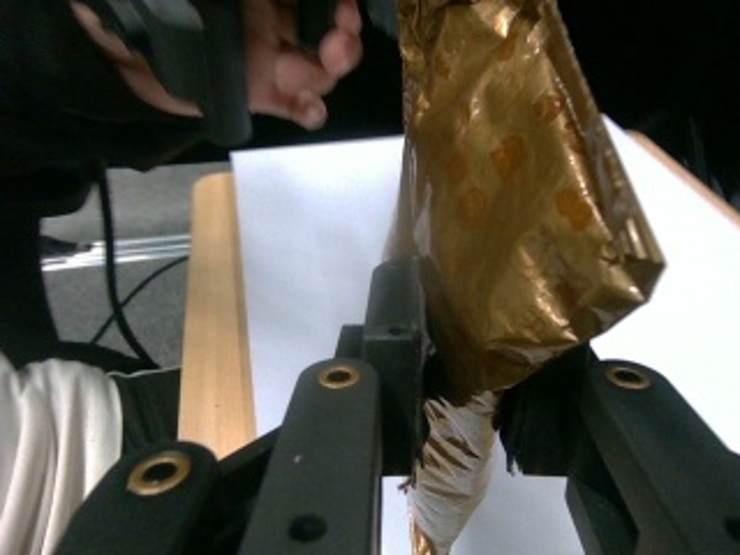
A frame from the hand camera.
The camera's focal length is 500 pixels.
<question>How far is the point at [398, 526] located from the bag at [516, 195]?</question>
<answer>about 23.8 cm</answer>
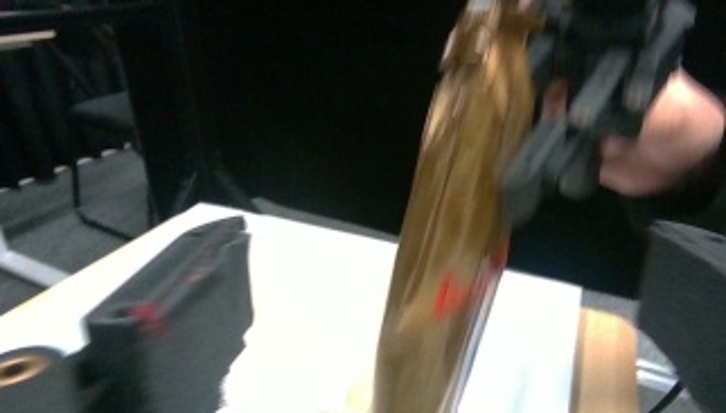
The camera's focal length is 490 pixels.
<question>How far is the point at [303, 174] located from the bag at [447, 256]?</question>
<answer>about 121.9 cm</answer>
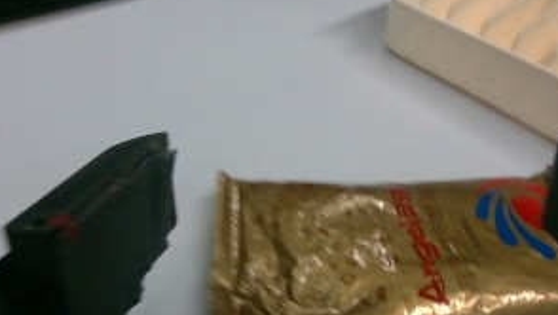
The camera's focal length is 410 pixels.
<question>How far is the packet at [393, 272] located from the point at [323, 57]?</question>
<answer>about 20.7 cm</answer>
